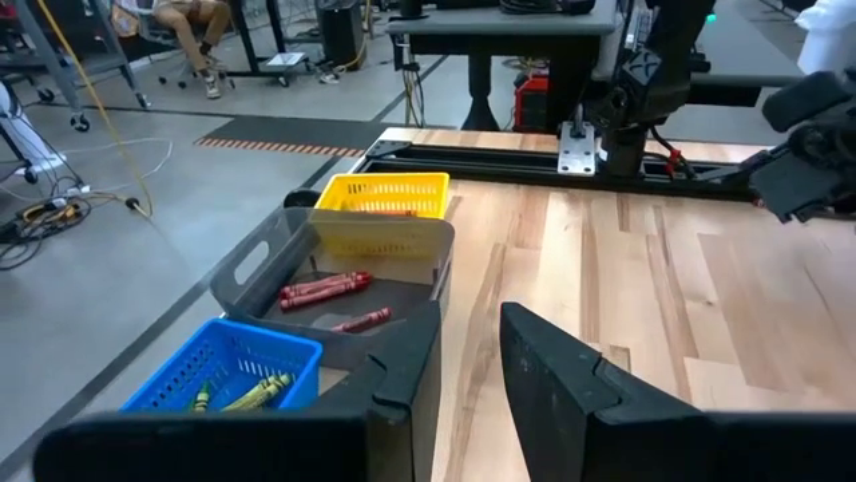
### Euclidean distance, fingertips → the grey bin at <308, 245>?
41.6 centimeters

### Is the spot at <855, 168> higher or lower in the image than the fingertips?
higher

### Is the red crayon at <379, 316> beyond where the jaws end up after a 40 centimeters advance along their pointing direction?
no

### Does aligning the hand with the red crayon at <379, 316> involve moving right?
no

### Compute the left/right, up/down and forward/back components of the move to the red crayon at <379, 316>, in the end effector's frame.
left: 6.3 centimeters; down: 15.5 centimeters; forward: 27.8 centimeters

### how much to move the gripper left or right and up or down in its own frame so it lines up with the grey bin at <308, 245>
left: 15.3 centimeters; down: 11.5 centimeters

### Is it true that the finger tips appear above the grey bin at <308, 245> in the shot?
no

